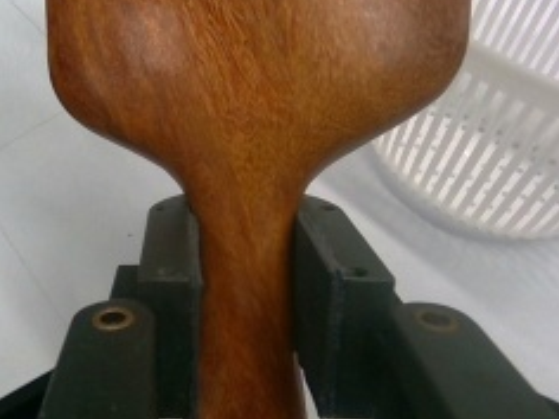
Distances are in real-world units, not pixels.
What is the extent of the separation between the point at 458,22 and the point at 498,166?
0.14m

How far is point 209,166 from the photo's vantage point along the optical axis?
83mm

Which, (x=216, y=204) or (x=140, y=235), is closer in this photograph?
(x=216, y=204)

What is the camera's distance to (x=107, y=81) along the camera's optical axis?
0.08 m

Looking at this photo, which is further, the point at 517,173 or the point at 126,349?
the point at 517,173

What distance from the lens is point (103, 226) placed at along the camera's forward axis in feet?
0.83

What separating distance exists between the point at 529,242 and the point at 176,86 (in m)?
0.23

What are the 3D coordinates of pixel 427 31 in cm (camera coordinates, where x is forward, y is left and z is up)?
(9.0, -2.4, 2.9)

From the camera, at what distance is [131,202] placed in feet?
0.86

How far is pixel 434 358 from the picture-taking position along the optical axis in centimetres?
6.5

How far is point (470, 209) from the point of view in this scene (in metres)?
0.25

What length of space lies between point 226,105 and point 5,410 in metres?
0.05

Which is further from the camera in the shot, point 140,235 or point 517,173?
point 140,235

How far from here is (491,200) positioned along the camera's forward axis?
237mm

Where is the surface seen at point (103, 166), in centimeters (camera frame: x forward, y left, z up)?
(27.4, 9.8, 2.4)

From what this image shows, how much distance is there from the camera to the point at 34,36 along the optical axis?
32.8 cm

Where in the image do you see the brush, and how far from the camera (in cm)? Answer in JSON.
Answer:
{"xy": [256, 81], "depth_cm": 8.2}

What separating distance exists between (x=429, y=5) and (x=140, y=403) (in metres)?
0.07
